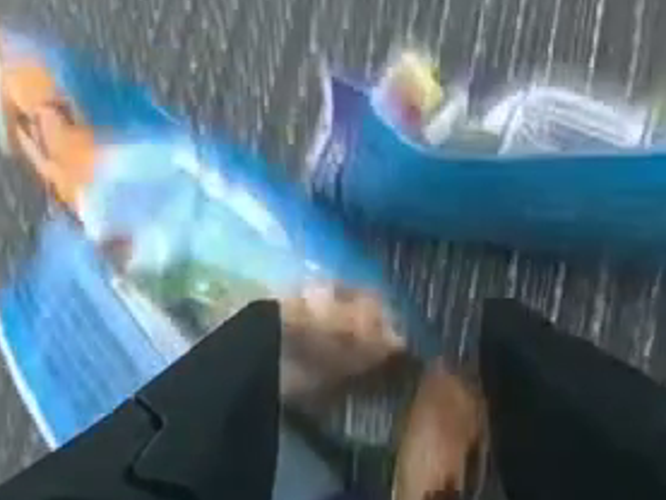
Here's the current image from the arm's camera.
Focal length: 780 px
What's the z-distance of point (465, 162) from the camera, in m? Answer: 0.117
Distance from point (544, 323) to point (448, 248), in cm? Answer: 4.2
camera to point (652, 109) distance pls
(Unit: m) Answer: 0.125
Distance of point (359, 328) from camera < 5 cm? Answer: no
